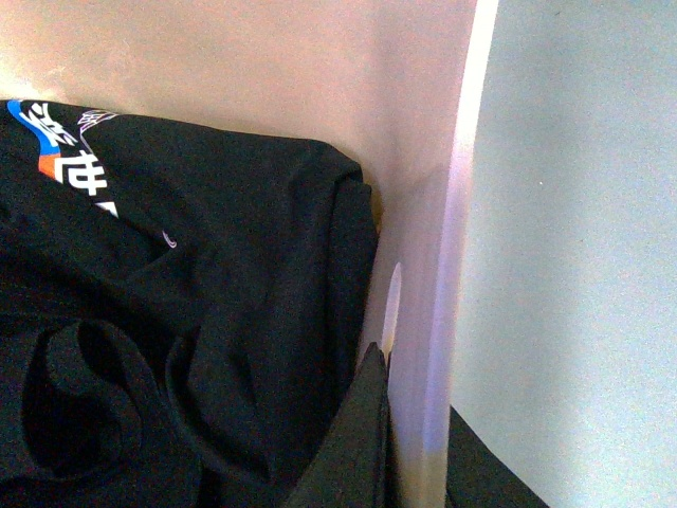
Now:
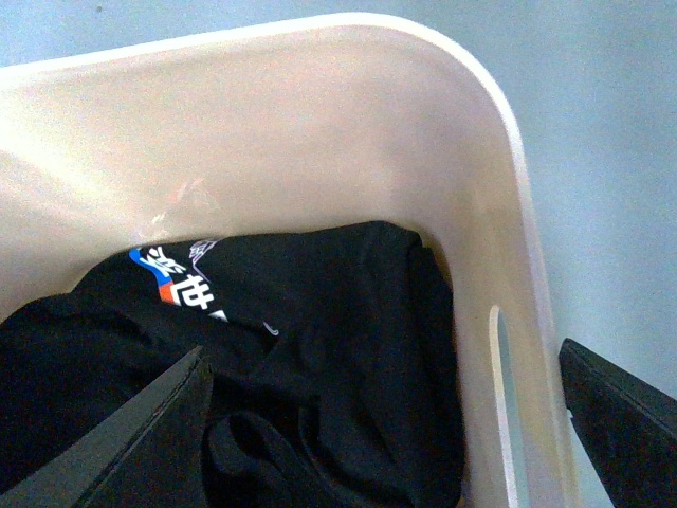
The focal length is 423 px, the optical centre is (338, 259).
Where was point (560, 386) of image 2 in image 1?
on the gripper
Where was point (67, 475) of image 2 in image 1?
on the gripper
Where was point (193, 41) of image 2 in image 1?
out of view
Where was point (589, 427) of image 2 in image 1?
on the gripper
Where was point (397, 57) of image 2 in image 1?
out of view
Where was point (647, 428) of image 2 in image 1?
on the gripper
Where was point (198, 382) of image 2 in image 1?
on the gripper
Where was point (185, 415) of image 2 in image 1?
on the gripper
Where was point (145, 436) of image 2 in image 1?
on the gripper
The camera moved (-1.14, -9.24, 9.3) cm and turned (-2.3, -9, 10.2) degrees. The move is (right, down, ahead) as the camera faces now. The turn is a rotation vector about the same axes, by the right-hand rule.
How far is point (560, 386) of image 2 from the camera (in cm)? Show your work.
In image 1: it moves with the camera, so can't triangulate
Depth by eye ≈ 9.9 cm
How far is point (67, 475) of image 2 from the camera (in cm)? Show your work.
In image 1: it moves with the camera, so can't triangulate
Depth by eye ≈ 6.3 cm
